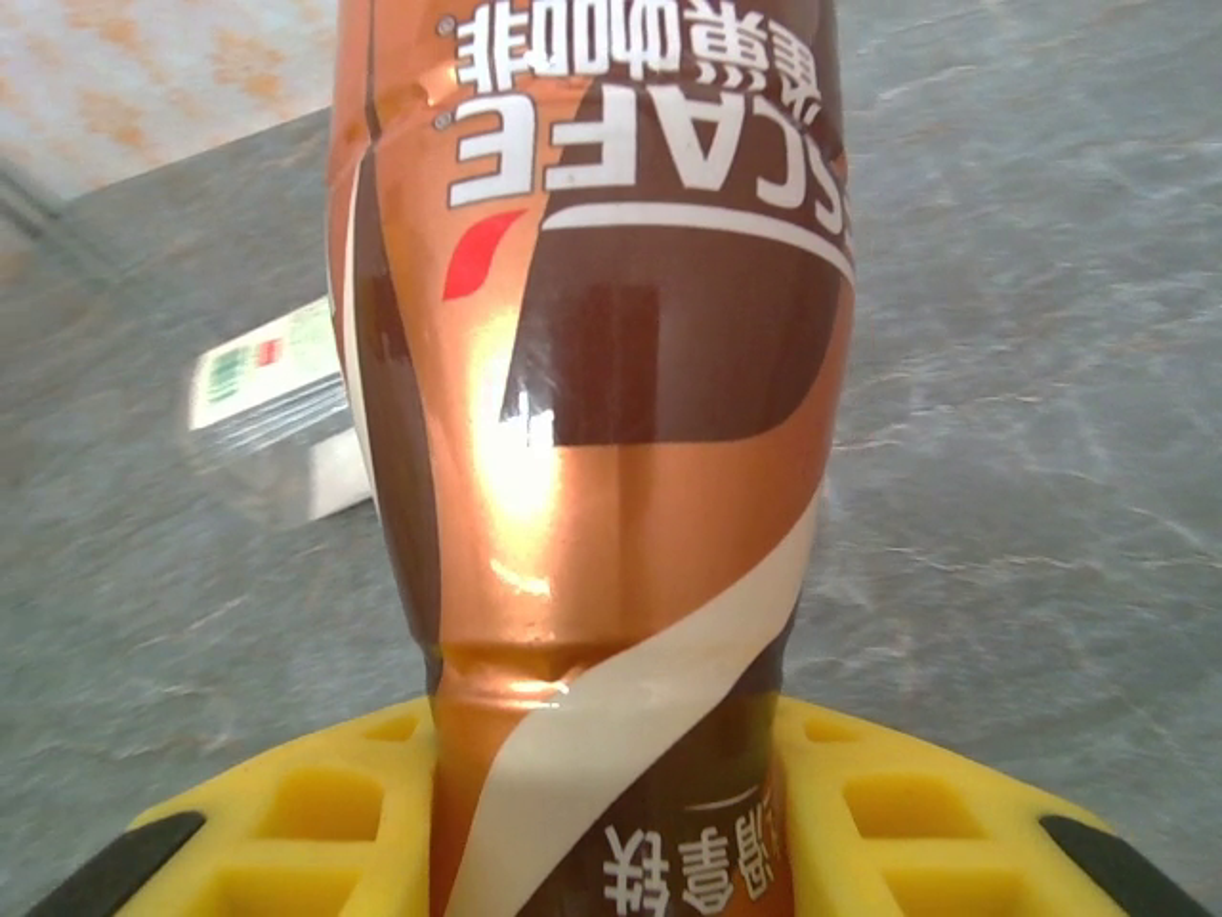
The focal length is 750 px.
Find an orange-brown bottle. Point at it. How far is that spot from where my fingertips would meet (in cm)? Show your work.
Where the fingertips would meet: pixel (621, 733), depth ≈ 9.3 cm
Orange-brown bottle: pixel (592, 253), depth ≈ 5.8 cm
Forward = object depth - fingertip depth = 5.8 - 9.3 = -3.5 cm
Right of the fingertips ≈ -0.2 cm
Down from the fingertips ≈ -5.1 cm
Straight-line distance = √(forward² + right² + down²) = √((-3.5)² + (-0.2)² + (-5.1)²) = 6.2 cm
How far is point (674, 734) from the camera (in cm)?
6.2
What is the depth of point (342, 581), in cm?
26.9
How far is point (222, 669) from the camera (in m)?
0.268
